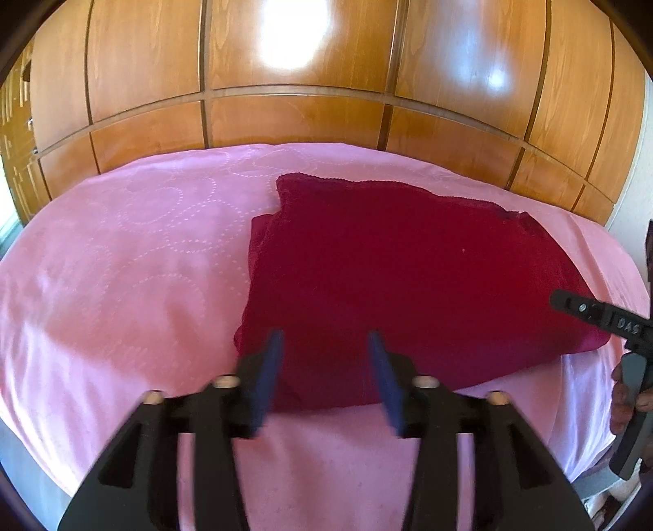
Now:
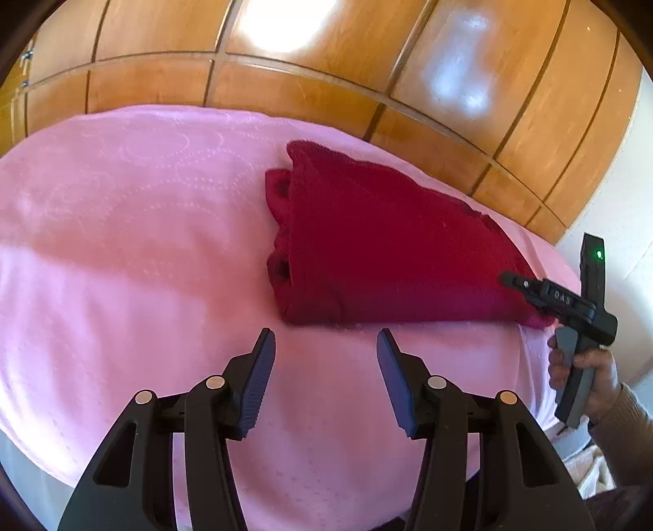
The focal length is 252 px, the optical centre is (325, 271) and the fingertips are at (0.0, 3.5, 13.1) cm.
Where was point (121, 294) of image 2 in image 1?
[107, 380]
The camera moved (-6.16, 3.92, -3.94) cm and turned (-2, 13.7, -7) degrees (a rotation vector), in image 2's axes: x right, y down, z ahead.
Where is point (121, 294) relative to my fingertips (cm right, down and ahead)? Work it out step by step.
In image 1: (107, 380)
Lens distortion: too large to triangulate
Depth by eye ≈ 12.2 cm
Right of the camera ≈ -13.2 cm
Down from the camera ≈ 1.5 cm
Offset = (right, down, depth) − fingertips = (-13.2, 1.5, 12.2) − (0.0, 3.5, 13.1) = (-13.2, -2.0, -0.9) cm
If I closed now, would that point be between the fingertips? no
